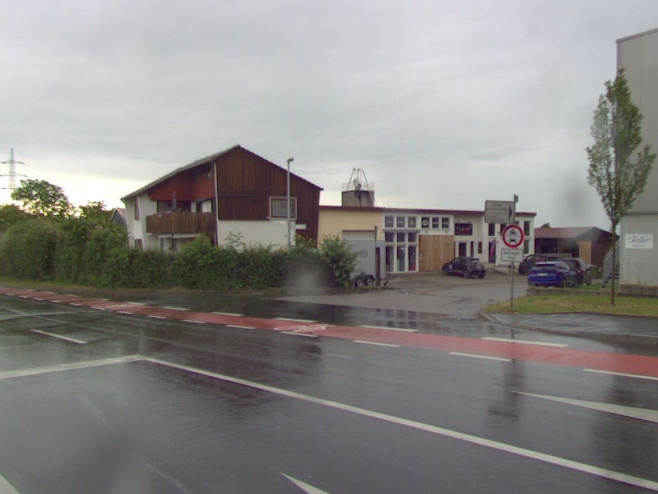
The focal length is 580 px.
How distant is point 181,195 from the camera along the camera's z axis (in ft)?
144

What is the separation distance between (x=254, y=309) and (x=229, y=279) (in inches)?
70.6

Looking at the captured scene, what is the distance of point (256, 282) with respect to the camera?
2714 centimetres

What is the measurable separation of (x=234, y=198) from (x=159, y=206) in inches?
527

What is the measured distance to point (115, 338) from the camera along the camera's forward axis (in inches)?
1105

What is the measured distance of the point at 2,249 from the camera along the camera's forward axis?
3688cm

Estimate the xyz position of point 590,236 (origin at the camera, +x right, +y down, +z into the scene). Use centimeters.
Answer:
(2534, -93, 5428)

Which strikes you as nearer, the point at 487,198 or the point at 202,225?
the point at 487,198

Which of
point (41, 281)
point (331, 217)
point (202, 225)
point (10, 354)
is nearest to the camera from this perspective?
point (10, 354)

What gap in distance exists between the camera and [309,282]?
27.7m

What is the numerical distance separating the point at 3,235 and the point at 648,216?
123 ft

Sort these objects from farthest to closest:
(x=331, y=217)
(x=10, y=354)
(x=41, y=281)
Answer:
(x=331, y=217) > (x=41, y=281) > (x=10, y=354)

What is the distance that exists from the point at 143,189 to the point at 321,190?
608 inches

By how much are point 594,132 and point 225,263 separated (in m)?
16.8

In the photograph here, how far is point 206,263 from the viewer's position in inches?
1058

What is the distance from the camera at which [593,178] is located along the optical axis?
16318 mm

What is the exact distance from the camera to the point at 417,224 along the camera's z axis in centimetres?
4490

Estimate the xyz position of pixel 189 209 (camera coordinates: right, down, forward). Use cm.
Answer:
(-1053, -279, 4444)

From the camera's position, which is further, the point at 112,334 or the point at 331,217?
the point at 331,217

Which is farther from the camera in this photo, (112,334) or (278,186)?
(278,186)

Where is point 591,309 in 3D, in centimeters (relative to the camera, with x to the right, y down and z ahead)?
(670, 155, 1428)

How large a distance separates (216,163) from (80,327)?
40.7 feet

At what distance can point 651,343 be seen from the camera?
8.58 m
